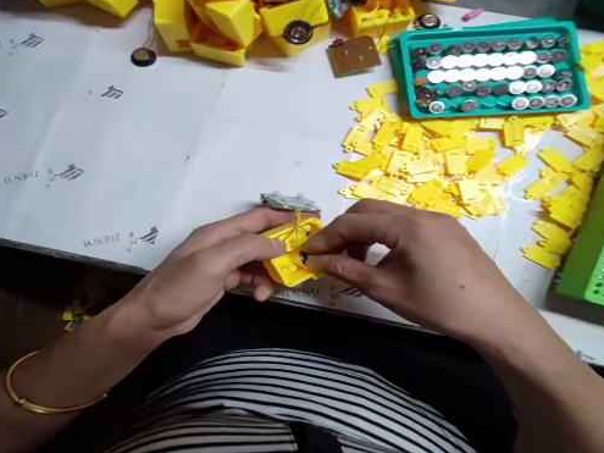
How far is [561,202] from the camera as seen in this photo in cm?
29.9

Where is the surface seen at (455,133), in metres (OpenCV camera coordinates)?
(0.113, -0.092, 0.299)

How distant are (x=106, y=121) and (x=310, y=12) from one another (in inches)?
7.53

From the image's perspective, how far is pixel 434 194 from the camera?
0.992 feet

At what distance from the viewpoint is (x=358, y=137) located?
30.6 cm

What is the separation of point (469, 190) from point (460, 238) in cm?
11.9

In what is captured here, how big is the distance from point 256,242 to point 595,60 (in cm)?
32.1

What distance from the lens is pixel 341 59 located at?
310mm

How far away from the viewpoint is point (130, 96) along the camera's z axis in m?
0.315

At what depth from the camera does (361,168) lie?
304 millimetres

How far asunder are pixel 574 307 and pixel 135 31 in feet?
1.470

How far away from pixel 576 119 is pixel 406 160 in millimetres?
135

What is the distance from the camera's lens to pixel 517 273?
30.4cm

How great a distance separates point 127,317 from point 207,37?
0.914 ft

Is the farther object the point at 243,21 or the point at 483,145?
the point at 483,145

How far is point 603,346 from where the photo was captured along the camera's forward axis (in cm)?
29.7

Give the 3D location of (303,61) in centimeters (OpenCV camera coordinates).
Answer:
(0.0, -17.8, 31.7)

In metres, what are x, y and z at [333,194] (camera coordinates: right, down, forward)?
(0.023, -0.034, 0.306)

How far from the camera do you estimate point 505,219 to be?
30.5 cm
